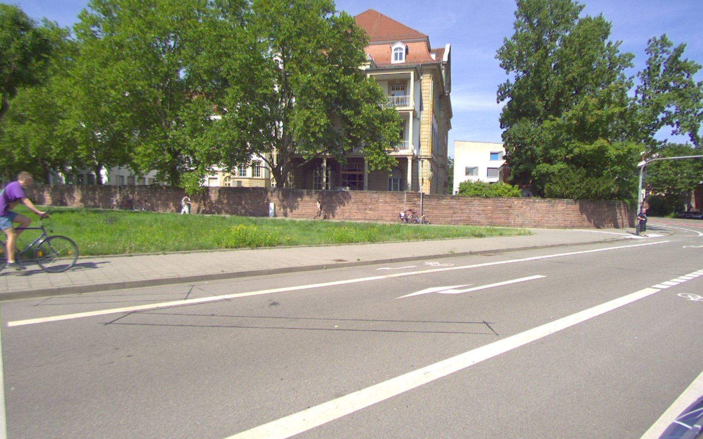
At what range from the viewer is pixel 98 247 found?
10.4m

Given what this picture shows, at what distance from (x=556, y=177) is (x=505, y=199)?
6.01 m

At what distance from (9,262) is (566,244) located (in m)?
19.9

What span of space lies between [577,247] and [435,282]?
12376mm

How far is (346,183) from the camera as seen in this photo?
4616cm

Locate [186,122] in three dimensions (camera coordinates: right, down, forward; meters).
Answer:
(-11.82, -6.70, 30.06)

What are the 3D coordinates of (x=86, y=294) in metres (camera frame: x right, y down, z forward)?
(-4.49, 1.21, 7.13)

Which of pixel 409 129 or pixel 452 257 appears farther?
pixel 409 129

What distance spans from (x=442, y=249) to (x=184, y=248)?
839cm

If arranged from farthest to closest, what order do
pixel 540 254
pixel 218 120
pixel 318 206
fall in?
pixel 318 206, pixel 218 120, pixel 540 254

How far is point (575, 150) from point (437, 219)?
13176mm

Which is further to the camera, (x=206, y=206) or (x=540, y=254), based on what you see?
(x=206, y=206)

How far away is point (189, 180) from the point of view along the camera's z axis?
34983mm

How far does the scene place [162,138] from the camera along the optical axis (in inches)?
1412

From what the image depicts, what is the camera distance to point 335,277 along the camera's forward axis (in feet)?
30.4

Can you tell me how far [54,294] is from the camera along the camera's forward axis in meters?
7.05

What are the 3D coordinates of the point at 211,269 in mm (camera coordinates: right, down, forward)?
(-3030, 1049, 9143)

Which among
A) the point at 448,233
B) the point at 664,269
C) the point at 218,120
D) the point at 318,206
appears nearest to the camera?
the point at 664,269

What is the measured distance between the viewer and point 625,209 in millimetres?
37709

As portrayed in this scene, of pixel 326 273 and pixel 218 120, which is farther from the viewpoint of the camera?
pixel 218 120

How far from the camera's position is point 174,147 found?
3497 cm

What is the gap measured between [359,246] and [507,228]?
14763 mm

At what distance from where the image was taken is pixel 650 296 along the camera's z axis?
7.73 metres
